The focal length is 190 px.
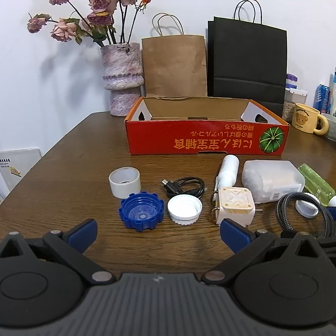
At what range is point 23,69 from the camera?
1.915 ft

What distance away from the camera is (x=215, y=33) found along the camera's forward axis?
454 mm

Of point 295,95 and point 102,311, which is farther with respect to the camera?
point 295,95

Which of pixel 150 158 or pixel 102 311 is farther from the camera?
pixel 150 158

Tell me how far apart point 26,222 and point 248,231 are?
11.03 inches

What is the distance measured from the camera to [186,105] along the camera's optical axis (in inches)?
21.05

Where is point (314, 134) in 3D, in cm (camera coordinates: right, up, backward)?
(48.5, 11.2, -49.3)

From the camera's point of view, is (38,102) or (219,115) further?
(38,102)

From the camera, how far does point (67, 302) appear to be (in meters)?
0.039

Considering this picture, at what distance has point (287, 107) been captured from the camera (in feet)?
1.832

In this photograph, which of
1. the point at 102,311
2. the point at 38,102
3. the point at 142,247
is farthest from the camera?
the point at 38,102

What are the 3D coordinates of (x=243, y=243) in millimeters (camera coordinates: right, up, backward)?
(46, -44, -102)

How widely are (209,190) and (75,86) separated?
66.4cm

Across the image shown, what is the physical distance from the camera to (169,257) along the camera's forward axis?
0.185 metres

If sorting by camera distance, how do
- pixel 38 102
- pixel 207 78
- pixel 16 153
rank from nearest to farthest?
pixel 207 78, pixel 38 102, pixel 16 153

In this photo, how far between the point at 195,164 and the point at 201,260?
18.7 cm

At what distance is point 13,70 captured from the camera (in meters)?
0.578

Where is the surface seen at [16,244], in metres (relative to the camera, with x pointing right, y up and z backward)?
(-0.074, -0.037, -0.067)

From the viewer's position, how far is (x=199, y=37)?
20.02 inches

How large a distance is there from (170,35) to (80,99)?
1.380 feet

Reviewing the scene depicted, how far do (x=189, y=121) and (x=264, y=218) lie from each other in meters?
0.202

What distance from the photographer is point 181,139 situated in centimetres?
35.1

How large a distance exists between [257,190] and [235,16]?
2.051ft
